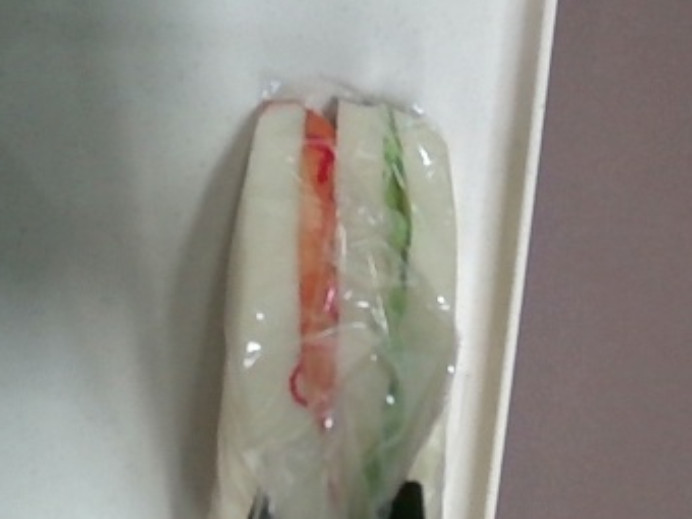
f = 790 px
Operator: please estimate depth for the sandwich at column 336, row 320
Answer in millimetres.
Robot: Approximately 155 millimetres.
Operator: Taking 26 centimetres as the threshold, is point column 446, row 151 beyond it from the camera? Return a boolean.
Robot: False
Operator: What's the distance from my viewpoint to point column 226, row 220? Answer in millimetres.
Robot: I'd estimate 205 millimetres.
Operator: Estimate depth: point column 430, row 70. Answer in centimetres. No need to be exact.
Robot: It's about 21 centimetres away.
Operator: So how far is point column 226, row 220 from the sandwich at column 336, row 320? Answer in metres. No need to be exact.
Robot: Somewhere around 0.06 metres.
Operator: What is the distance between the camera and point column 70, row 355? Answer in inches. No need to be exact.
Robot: Estimated at 8 inches.
